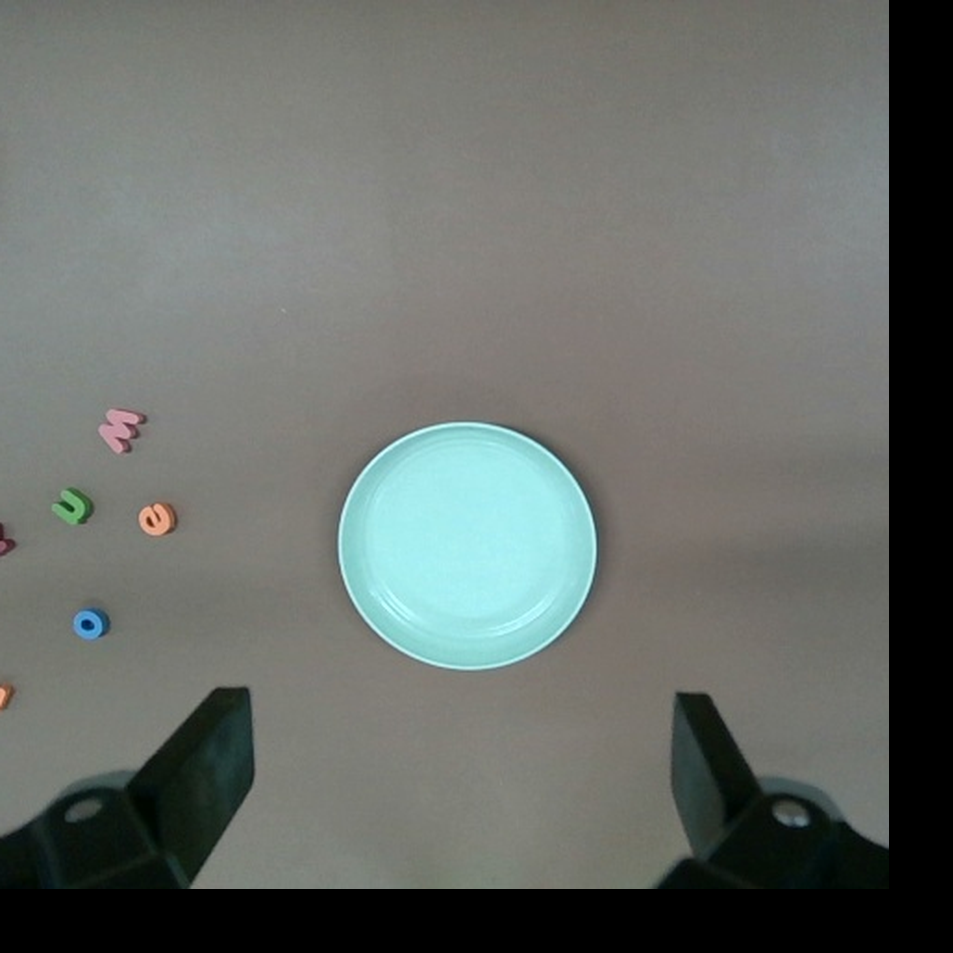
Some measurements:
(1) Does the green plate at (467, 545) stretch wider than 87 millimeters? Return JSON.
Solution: {"result": true}
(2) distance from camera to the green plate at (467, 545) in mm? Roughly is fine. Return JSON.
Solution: {"result_mm": 568}
